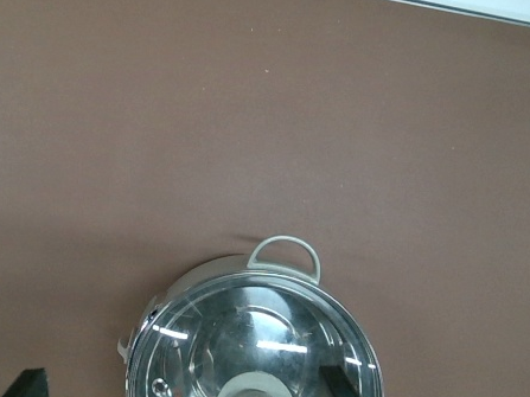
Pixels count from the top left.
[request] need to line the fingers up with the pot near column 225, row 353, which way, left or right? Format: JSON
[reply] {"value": "right"}
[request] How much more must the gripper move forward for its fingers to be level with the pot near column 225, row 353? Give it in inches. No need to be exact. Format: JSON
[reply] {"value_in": 14}
